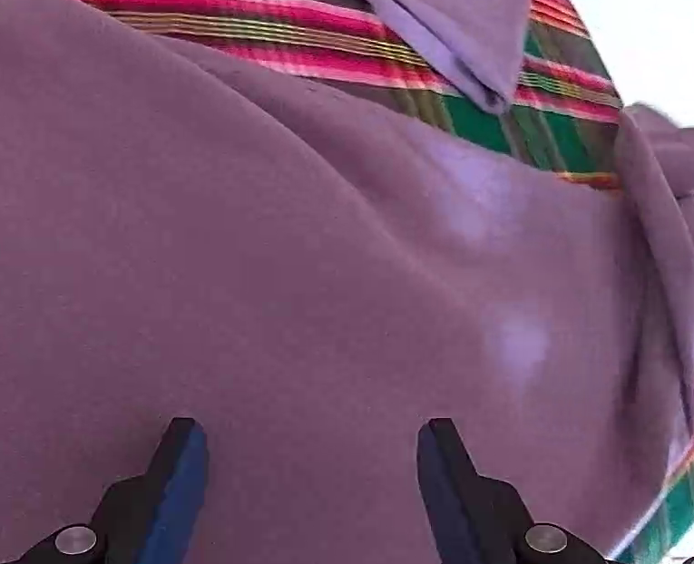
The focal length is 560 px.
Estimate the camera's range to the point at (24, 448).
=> about 10.0 cm
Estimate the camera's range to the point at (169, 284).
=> about 13.0 cm
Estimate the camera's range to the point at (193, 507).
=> about 10.0 cm
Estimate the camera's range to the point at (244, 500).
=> about 12.3 cm
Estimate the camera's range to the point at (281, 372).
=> about 13.9 cm
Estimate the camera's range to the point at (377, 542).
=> about 13.8 cm
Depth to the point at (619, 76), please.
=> about 104.7 cm
